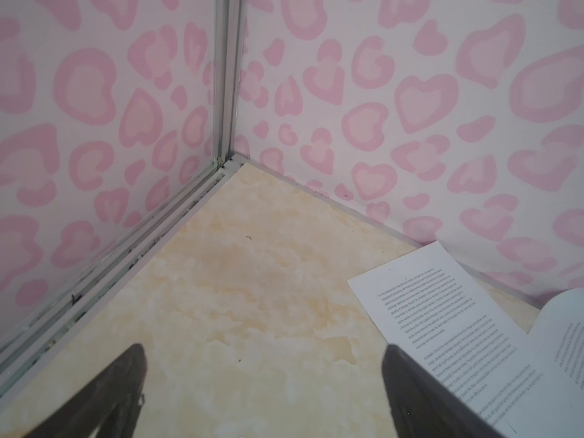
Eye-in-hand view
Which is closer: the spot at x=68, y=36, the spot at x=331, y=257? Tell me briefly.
The spot at x=68, y=36 is closest.
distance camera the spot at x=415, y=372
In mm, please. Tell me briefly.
Approximately 81 millimetres.
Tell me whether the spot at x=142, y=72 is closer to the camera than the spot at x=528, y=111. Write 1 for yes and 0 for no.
1
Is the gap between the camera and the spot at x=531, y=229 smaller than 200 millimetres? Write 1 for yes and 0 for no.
0
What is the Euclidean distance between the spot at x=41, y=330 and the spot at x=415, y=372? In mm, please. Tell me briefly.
Just about 375 millimetres.
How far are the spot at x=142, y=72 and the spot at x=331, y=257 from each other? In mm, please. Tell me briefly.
Best guess: 340 millimetres.
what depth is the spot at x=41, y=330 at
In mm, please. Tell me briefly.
250 millimetres from the camera.
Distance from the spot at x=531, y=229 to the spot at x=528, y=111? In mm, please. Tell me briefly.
Estimated: 178 millimetres.
